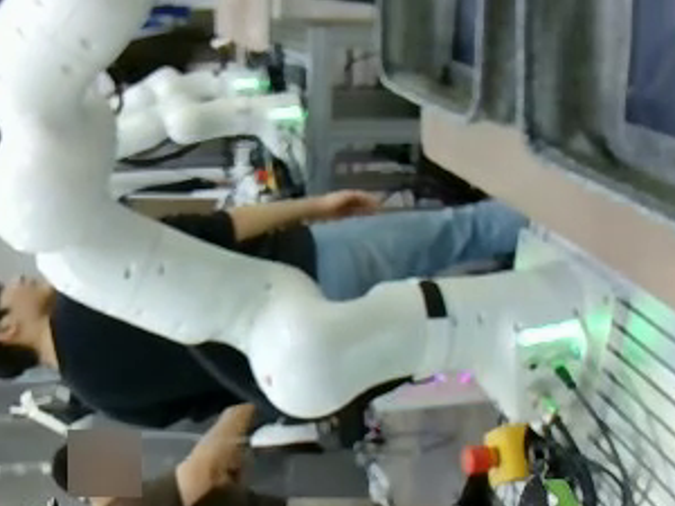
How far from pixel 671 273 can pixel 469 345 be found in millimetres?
385

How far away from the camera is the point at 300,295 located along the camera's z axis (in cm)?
87.4

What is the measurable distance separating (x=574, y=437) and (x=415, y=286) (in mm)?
277

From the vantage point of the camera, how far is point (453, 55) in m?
0.917

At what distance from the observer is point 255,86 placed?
2.547 meters

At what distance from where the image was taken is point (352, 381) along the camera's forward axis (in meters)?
0.885

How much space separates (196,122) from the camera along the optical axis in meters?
2.429

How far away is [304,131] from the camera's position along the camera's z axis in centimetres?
223.7

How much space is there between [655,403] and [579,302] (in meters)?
0.172

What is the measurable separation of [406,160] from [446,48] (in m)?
1.836

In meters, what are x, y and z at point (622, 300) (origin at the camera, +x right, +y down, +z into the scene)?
(0.315, 0.049, 0.872)

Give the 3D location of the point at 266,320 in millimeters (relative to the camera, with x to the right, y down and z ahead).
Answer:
(-74, 71, 862)

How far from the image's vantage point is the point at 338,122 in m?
2.246

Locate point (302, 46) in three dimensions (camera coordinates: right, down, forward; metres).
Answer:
(-0.095, -0.597, 2.321)

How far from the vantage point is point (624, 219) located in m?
0.629

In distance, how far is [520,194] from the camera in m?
0.803
